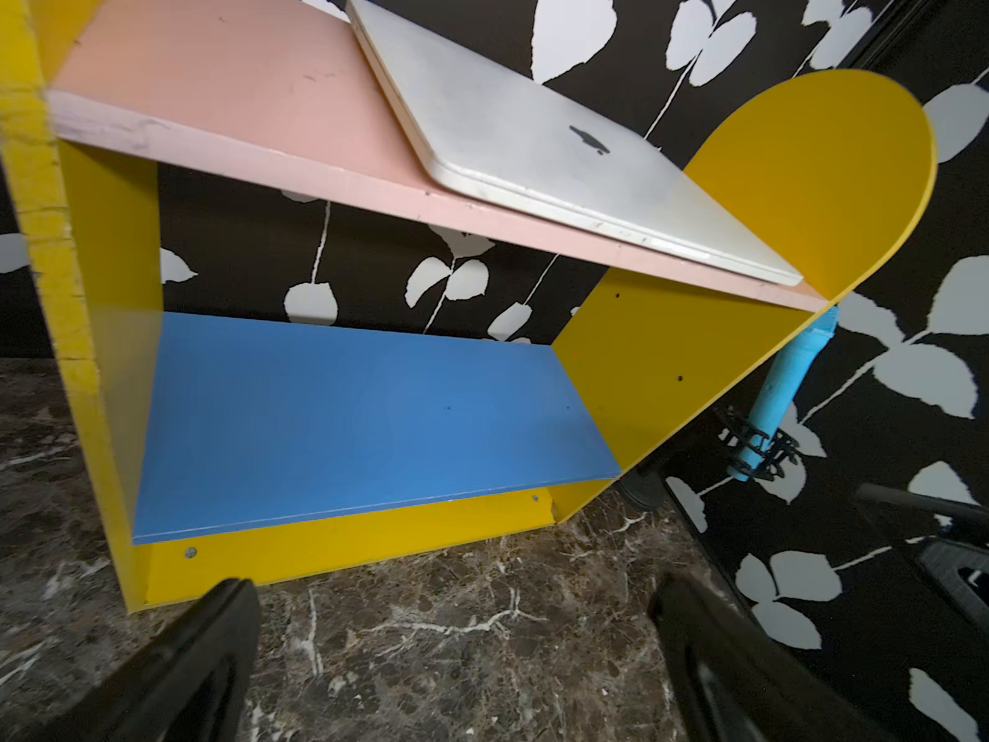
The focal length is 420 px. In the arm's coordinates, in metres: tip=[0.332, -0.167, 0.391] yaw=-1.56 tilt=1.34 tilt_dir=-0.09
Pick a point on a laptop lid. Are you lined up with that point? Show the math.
Laptop lid: at (516, 128)
Where the gripper would land if lowered straight down: below the picture
Gap right in the picture ≈ 0.012 m
Gap up in the picture ≈ 0.202 m
Picture right, in the arm's axes = (cos(yaw), sin(yaw)) = (cos(-1.56), sin(-1.56)) = (0.011, -1.000)
Picture up, in the arm's axes = (-sin(yaw), cos(yaw)) = (1.000, 0.011)
Move = gap right × picture right + gap up × picture up = 0.012 × (0.011, -1.000) + 0.202 × (1.000, 0.011) = (0.202, -0.010) m
Target = tip + move = (0.332, -0.167) + (0.202, -0.010) = (0.534, -0.177) m
Length of the move = √(0.202² + (-0.010)²) = 0.202 m
Lined up (within 0.02 m)? 0.202 ≥ 0.02, so no
